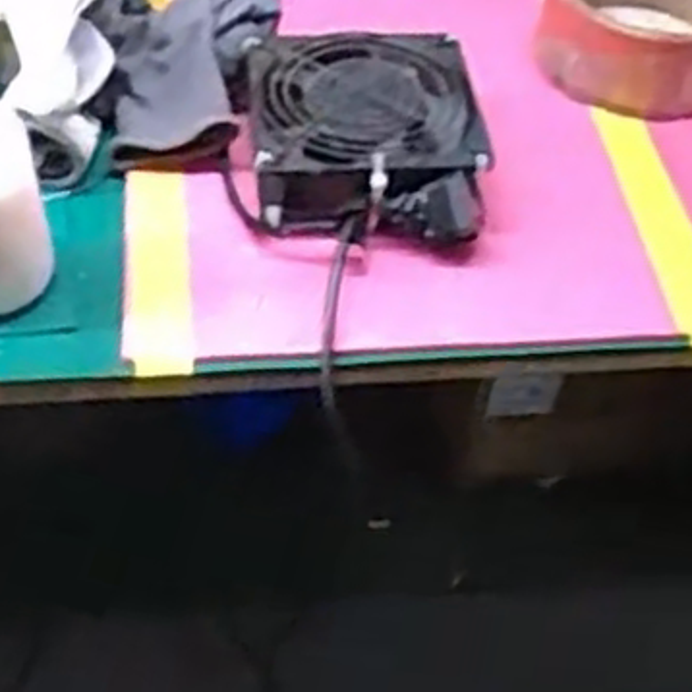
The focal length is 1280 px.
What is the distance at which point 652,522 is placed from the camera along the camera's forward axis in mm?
1555

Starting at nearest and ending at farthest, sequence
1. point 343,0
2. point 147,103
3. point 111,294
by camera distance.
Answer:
point 111,294
point 147,103
point 343,0

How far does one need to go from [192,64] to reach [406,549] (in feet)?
3.083

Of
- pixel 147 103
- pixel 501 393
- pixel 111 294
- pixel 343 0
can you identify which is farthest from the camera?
pixel 501 393

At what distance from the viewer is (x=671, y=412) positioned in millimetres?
1488

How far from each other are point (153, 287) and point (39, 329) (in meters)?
0.065

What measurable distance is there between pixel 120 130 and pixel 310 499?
2.909 feet

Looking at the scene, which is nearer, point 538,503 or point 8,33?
point 8,33

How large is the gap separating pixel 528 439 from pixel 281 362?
96.0cm

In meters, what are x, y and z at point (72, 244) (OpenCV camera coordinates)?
(-0.144, -0.053, 0.672)

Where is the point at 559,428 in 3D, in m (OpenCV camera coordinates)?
(0.251, 0.097, 1.521)

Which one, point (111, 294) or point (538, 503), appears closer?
point (111, 294)

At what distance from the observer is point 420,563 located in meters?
1.560

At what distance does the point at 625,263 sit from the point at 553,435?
89.1 cm

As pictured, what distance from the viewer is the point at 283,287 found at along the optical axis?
0.648 meters

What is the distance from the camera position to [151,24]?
73.3 cm

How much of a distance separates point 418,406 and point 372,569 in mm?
211

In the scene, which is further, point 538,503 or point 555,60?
point 538,503

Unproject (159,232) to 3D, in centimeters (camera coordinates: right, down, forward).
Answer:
(-9.9, -6.0, 67.8)

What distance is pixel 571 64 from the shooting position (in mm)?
763

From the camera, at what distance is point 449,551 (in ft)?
5.120

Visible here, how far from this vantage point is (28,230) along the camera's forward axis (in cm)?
59.7

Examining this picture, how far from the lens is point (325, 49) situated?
706mm
